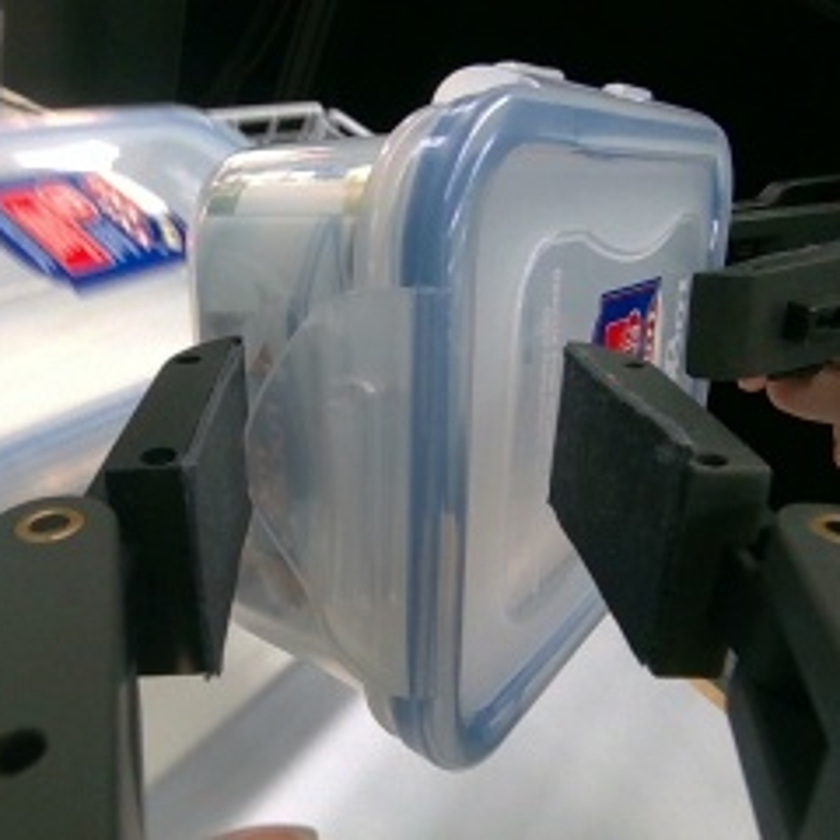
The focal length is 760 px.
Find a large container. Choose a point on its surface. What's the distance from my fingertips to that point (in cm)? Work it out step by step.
Where the fingertips would meet: at (421, 433), depth ≈ 11.2 cm
Large container: at (495, 236), depth ≈ 10.8 cm
Ahead = object depth − fingertip depth = 10.8 − 11.2 = -0.4 cm
Right of the fingertips ≈ 1.0 cm
Down from the fingertips ≈ -2.8 cm
Straight-line distance = √(ahead² + right² + down²) = √((-0.4)² + 1.0² + (-2.8)²) = 3.0 cm
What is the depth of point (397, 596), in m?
0.12
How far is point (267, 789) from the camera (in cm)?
38.7
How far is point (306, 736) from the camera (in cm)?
41.4
